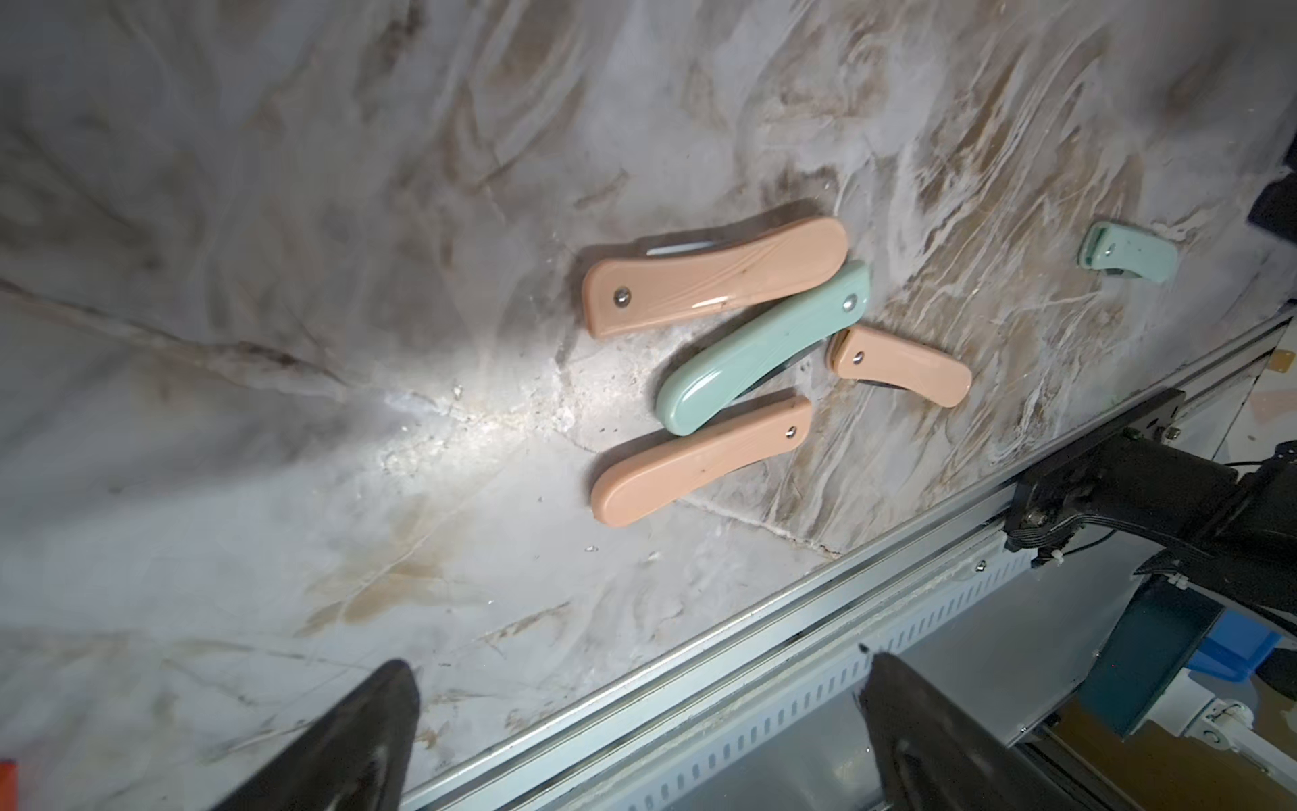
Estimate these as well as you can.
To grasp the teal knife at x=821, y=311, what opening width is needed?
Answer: approximately 2.0cm
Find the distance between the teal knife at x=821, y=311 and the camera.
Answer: approximately 17.2cm
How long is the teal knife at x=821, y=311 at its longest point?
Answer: approximately 9.8cm
